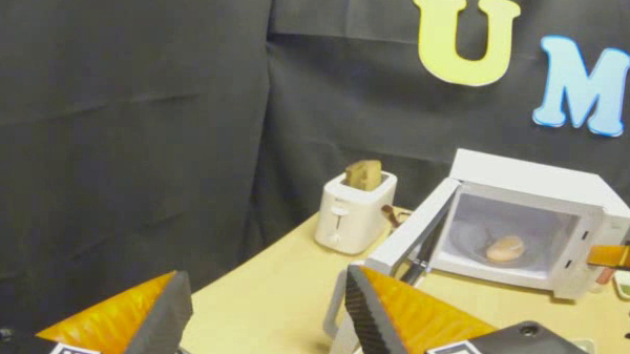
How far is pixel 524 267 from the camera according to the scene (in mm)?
644

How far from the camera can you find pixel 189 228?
1.02m

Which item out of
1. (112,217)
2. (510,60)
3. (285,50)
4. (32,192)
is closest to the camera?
(32,192)

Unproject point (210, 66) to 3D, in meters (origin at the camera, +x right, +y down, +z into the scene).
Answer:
(-0.316, -0.378, 0.932)

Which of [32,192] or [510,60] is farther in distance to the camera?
[510,60]

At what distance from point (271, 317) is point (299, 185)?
0.78 meters

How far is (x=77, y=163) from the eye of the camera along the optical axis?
2.124 feet

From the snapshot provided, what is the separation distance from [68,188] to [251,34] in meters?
0.82

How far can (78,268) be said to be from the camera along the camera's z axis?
2.296ft

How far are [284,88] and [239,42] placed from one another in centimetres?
26.1

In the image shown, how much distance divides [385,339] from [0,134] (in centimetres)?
77.4

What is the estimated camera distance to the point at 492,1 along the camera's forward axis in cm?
86.9

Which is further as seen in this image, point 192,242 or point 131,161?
point 192,242

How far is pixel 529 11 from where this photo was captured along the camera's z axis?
83.9cm

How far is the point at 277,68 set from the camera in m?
1.20

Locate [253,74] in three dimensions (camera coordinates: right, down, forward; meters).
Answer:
(-0.212, -0.407, 1.105)

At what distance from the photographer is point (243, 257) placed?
4.330ft
